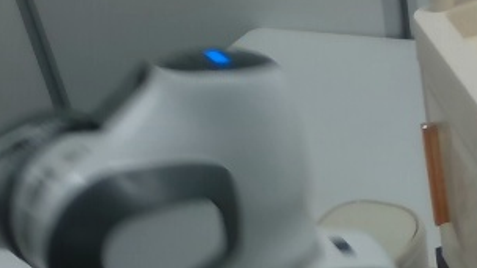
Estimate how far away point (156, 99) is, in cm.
52.6
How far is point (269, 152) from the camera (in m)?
0.544
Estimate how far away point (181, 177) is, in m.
0.514
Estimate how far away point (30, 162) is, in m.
0.548
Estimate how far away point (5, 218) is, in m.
0.558
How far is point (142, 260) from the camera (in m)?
0.510
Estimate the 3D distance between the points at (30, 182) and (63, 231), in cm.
4.8
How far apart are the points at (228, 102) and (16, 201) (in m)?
0.133
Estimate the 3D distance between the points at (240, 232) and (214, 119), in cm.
7.1
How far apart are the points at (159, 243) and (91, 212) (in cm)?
4.1
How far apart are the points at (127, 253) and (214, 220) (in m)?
0.052
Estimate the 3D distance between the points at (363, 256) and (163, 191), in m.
0.156
